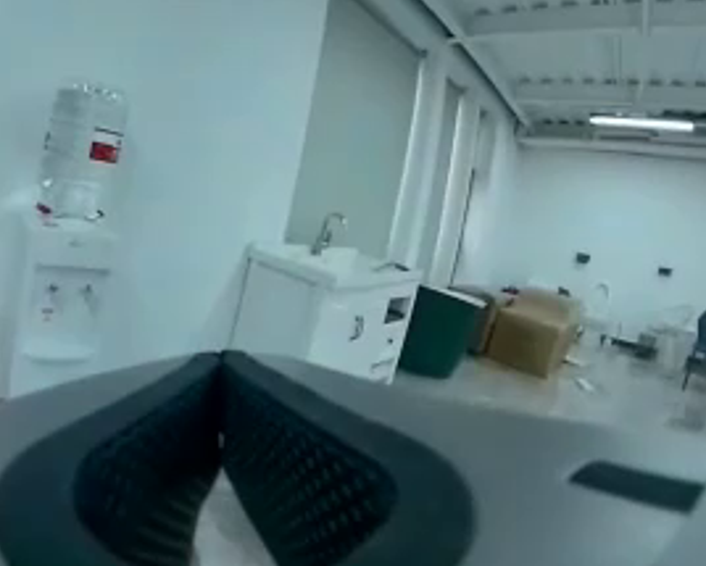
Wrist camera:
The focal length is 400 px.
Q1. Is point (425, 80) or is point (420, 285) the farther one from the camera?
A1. point (425, 80)

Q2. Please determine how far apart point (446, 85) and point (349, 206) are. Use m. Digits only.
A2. 1.99

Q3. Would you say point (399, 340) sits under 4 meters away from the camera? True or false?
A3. true

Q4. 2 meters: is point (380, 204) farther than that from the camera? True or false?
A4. true

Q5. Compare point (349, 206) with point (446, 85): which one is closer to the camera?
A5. point (349, 206)

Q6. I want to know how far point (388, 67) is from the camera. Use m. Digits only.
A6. 2.76

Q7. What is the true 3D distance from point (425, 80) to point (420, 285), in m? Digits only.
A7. 1.79

